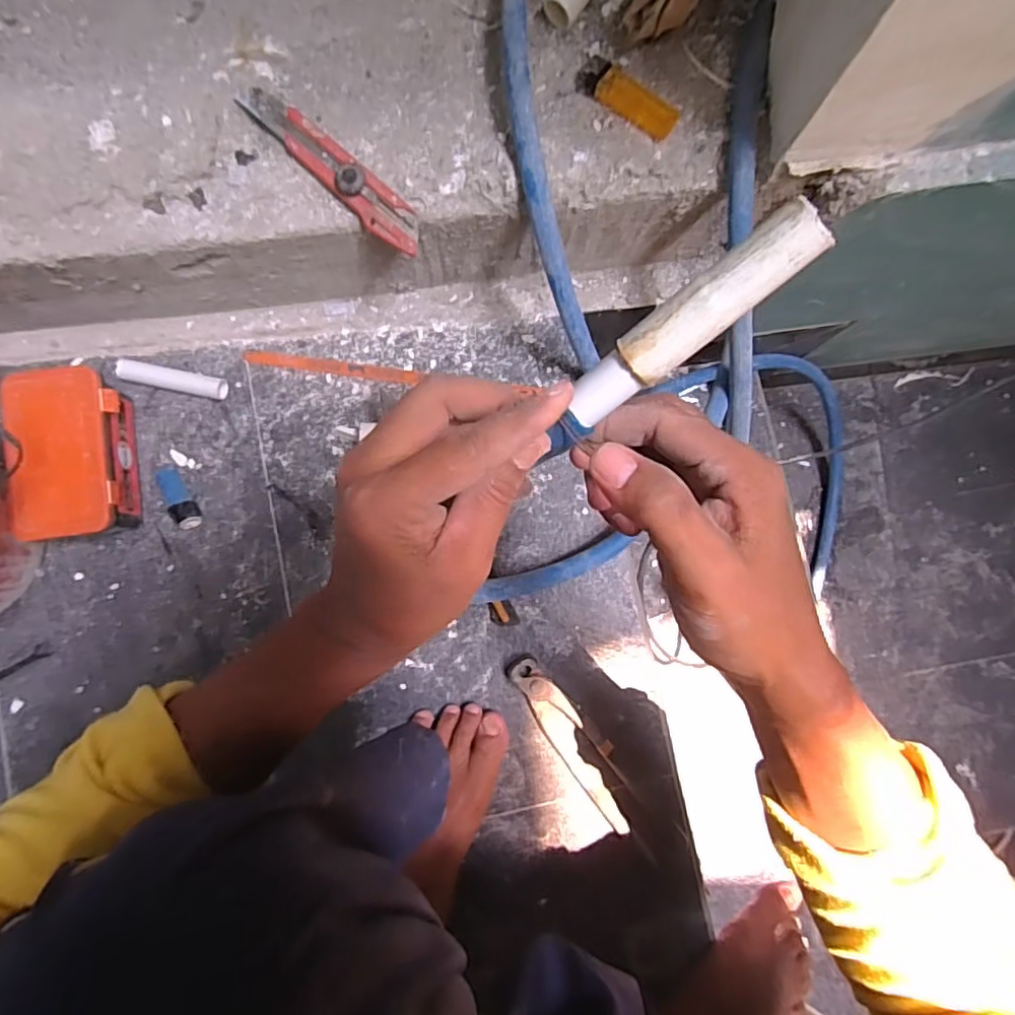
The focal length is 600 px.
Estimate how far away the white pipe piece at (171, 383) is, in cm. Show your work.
Edges: (113, 367), (228, 391)
Actual size across the line of sight ≈ 11.2 cm
Apparent size = √((228 - 113)² + (391 - 367)²) = 117 px
Depth = focal length · actual size / apparent size = 600 · 11.2 / 117 = 57.4 cm
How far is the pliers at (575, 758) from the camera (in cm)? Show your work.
Edges: (512, 662), (655, 862)
Actual size across the line of sight ≈ 22.9 cm
Apparent size = √((655 - 512)² + (862 - 662)²) = 246 px
Depth = focal length · actual size / apparent size = 600 · 22.9 / 246 = 55.9 cm
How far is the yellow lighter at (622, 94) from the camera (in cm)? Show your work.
Edges: (584, 67), (672, 130)
Actual size across the line of sight ≈ 8.3 cm
Apparent size = √((672 - 584)² + (130 - 67)²) = 108 px
Depth = focal length · actual size / apparent size = 600 · 8.3 / 108 = 46.1 cm
